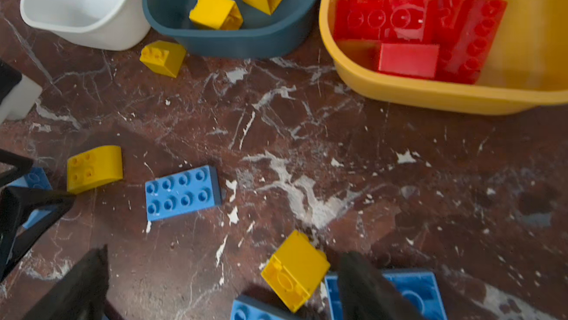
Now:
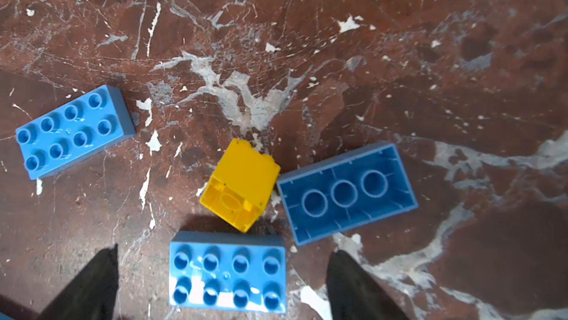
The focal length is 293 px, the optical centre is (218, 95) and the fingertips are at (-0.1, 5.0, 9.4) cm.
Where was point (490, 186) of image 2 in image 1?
out of view
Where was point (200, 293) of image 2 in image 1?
out of view
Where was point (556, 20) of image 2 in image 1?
out of view
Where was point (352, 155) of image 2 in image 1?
[394, 272]
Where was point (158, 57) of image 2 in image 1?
[247, 151]
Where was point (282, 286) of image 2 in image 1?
out of view
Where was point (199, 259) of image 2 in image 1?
out of view
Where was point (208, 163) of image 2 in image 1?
[272, 244]
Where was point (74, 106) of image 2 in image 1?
[185, 175]
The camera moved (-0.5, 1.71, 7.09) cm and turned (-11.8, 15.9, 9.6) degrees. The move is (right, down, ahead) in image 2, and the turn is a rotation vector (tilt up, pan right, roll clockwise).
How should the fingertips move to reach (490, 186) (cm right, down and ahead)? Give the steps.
In image 1: out of view, so can't triangulate
Depth ≈ 16.6 cm
Right of the camera ≈ 15.5 cm
Down from the camera ≈ 4.8 cm
From the fingertips = (right, down, depth) - fingertips = (15.5, 4.8, 16.6) - (-0.1, 5.0, 9.4) = (15.6, -0.2, 7.2) cm
Is that point where the fingertips would close? no
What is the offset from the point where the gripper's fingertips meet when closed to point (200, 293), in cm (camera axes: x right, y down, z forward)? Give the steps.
In image 1: out of view, so can't triangulate
Depth ≈ 15.9 cm
Right of the camera ≈ -1.0 cm
Down from the camera ≈ 10.0 cm
From the fingertips = (right, down, depth) - fingertips = (-1.0, 10.0, 15.9) - (-0.1, 5.0, 9.4) = (-0.9, 5.0, 6.5) cm
Is that point where the fingertips would close? no
